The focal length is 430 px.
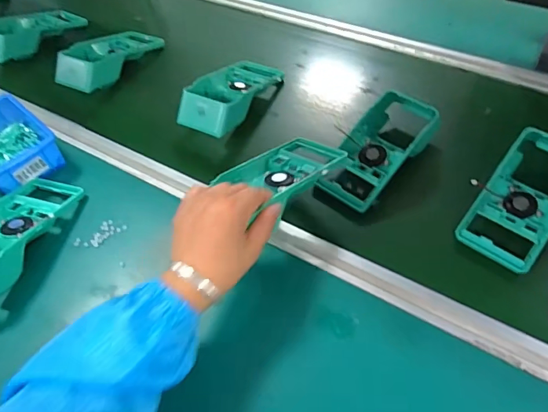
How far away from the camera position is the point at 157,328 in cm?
32.3

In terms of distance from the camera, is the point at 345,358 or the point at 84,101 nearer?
the point at 345,358

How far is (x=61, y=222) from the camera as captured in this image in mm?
527

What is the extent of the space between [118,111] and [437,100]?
1.622ft

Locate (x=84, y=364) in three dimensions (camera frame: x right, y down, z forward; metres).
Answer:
(-0.137, 0.114, 0.310)

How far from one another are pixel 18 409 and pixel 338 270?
31.0 centimetres

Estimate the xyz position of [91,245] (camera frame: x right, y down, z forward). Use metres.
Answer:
(-0.215, 0.047, 0.506)

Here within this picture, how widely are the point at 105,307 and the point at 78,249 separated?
19.4 centimetres

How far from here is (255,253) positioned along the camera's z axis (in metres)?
0.388

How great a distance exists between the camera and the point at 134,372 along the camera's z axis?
310 millimetres

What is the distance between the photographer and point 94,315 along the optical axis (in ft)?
1.093

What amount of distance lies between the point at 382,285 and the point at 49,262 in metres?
0.377

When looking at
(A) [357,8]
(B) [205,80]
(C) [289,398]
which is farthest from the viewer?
(A) [357,8]

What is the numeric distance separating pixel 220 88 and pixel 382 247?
0.343 metres

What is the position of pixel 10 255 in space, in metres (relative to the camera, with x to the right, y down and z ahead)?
(-0.284, 0.053, 0.460)

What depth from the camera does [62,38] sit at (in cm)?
81.7

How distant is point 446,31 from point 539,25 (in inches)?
5.95

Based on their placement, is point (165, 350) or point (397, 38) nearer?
point (165, 350)

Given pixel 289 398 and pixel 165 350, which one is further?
pixel 289 398

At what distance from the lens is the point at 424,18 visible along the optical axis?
2.629 ft

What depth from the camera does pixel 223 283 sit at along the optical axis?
0.368 metres

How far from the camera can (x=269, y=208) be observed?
1.349 ft

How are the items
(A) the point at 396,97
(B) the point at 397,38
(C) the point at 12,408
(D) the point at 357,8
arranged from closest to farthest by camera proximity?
(C) the point at 12,408 → (A) the point at 396,97 → (B) the point at 397,38 → (D) the point at 357,8
